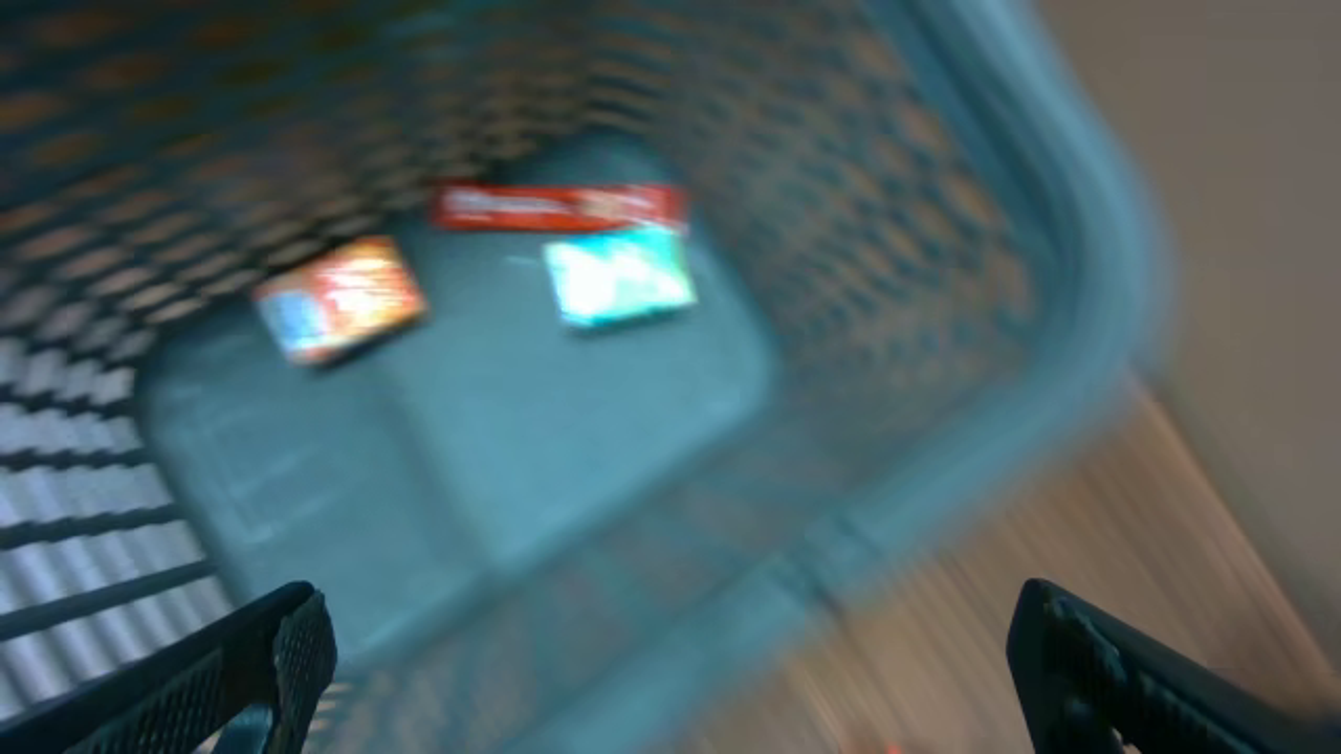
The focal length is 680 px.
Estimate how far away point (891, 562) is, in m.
0.193
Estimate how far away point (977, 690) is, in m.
0.482
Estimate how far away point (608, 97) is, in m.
0.421
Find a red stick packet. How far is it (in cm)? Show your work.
Location: (472, 208)
Endpoints: (432, 206), (681, 209)
Apparent size = √((681 − 432)² + (209 − 206)²) = 249 px
True size ≈ 16.0 cm
Depth = focal length × true size / apparent size = 680 × 16.0 / 249 = 43.7 cm
